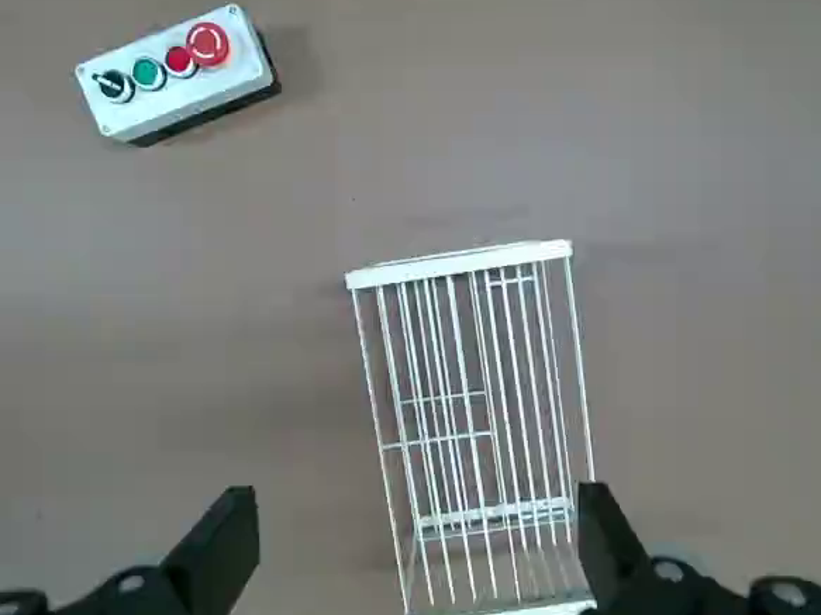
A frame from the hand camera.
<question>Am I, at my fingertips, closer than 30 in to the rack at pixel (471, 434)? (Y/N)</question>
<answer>Y</answer>
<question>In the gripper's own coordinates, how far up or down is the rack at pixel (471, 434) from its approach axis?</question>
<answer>4.8 in down</answer>
